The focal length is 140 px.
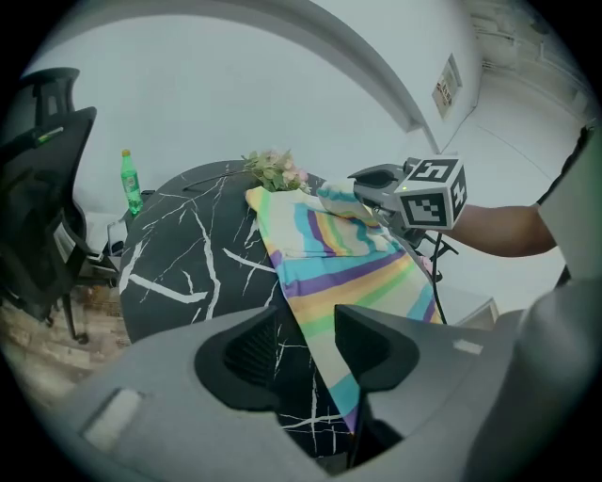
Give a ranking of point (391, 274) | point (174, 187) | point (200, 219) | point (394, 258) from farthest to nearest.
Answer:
point (394, 258)
point (391, 274)
point (174, 187)
point (200, 219)

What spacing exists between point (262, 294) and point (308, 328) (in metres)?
0.069

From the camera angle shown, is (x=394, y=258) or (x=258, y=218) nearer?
(x=258, y=218)

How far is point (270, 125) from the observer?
63.6 cm

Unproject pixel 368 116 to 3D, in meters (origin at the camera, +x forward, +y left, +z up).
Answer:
(0.767, -0.448, 0.837)

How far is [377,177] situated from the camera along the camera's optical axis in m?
0.238

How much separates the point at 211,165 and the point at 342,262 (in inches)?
17.43

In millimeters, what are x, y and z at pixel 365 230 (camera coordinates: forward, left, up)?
(365, -165, 16)

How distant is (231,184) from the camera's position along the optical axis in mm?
315

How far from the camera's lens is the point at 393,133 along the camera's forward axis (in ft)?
3.054

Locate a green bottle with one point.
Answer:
[128, 180]

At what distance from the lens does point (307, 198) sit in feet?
1.270

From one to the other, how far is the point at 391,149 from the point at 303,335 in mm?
1509

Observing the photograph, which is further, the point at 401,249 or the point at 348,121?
the point at 348,121

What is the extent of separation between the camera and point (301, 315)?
0.158 m

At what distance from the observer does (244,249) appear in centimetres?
20.1

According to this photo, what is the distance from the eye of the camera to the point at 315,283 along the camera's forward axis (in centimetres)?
20.0

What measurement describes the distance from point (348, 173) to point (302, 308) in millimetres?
1168
